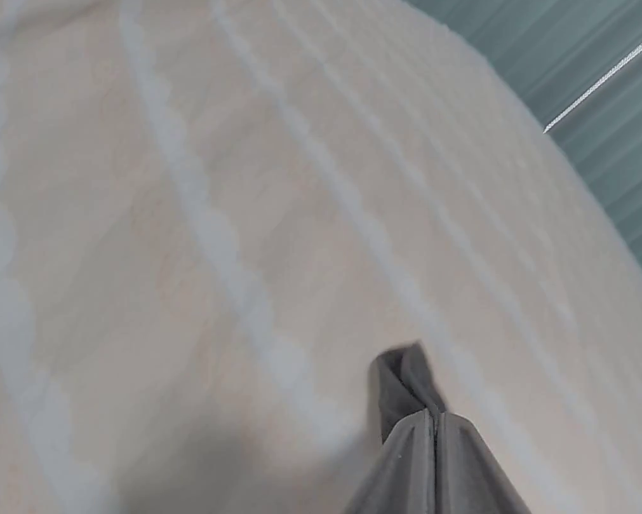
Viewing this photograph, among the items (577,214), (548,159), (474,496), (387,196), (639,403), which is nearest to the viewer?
(474,496)

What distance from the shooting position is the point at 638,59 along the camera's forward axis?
2.251 feet

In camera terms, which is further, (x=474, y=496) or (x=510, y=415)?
(x=510, y=415)

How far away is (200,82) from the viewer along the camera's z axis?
0.570 feet

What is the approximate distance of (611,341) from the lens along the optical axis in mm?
265

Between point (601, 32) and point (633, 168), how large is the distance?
0.541m

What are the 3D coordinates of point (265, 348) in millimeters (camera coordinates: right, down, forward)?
(-21, 32, 120)

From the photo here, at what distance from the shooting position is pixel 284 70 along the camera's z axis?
8.68 inches

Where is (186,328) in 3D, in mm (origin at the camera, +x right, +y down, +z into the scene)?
(-45, 23, 111)

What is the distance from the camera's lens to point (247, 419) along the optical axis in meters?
0.104

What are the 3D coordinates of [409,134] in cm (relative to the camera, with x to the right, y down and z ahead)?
(7.1, -10.5, 26.4)

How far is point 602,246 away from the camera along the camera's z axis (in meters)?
0.461

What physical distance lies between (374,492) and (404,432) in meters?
0.022

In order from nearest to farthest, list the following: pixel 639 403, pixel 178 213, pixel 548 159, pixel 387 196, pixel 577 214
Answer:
pixel 178 213 < pixel 387 196 < pixel 639 403 < pixel 577 214 < pixel 548 159

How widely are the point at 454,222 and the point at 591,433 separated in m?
0.193

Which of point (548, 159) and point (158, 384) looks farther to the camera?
point (548, 159)

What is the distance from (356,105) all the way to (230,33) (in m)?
0.106

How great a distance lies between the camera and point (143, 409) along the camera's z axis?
0.093 meters

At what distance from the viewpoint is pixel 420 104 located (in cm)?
31.7

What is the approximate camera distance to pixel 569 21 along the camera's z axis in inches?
32.53

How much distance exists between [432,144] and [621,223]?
3.957 feet

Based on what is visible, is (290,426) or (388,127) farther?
(388,127)

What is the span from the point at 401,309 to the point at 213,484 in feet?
0.357
